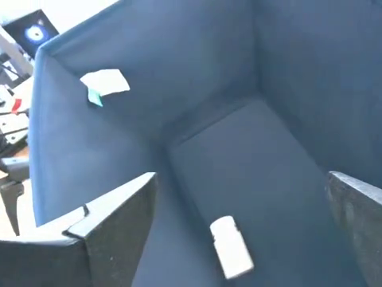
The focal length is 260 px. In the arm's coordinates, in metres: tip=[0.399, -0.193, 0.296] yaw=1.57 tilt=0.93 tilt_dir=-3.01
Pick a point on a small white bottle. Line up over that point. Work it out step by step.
Small white bottle: at (232, 246)
Going straight down, the gripper lands at: (269, 266)
Offset right in the picture ≈ -0.048 m
Offset up in the picture ≈ 0.025 m
Picture right, in the arm's axes = (cos(yaw), sin(yaw)) = (cos(1.57), sin(1.57)) = (0.001, 1.000)
Picture up, in the arm's axes = (-sin(yaw), cos(yaw)) = (-1.000, 0.001)
Move = offset right · picture right + offset up · picture up = -0.048 · (0.001, 1.000) + 0.025 · (-1.000, 0.001) = (-0.025, -0.048) m
Goal = tip + move = (0.399, -0.193) + (-0.025, -0.048) = (0.374, -0.241) m
Distance to move = √((-0.025)² + (-0.048)²) = 0.054 m
Lined up before moving (within 0.02 m)? 0.054 ≥ 0.02, so no
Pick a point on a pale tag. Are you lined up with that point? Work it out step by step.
Pale tag: at (104, 82)
Going straight down, the gripper lands at: (269, 266)
Offset right in the picture ≈ -0.166 m
Offset up in the picture ≈ 0.173 m
Picture right, in the arm's axes = (cos(yaw), sin(yaw)) = (cos(1.57), sin(1.57)) = (0.001, 1.000)
Picture up, in the arm's axes = (-sin(yaw), cos(yaw)) = (-1.000, 0.001)
Move = offset right · picture right + offset up · picture up = -0.166 · (0.001, 1.000) + 0.173 · (-1.000, 0.001) = (-0.173, -0.166) m
Goal = tip + move = (0.399, -0.193) + (-0.173, -0.166) = (0.226, -0.359) m
Distance to move = √((-0.173)² + (-0.166)²) = 0.240 m
Lined up (within 0.02 m)? 0.240 ≥ 0.02, so no
